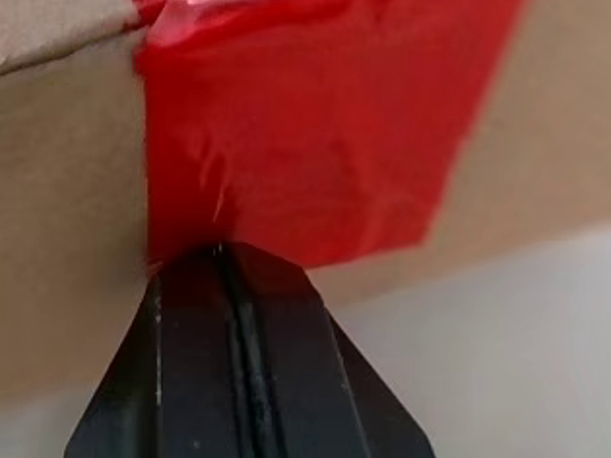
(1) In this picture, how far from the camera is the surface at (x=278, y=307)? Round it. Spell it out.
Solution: Three inches
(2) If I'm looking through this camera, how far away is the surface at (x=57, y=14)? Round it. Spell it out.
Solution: Three inches
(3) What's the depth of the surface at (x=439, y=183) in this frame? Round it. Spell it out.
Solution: Four inches
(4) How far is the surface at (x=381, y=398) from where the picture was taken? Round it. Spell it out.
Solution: Three inches
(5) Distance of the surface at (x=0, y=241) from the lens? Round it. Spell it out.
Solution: Three inches
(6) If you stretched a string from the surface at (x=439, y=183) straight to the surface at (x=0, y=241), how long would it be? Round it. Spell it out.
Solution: Two inches
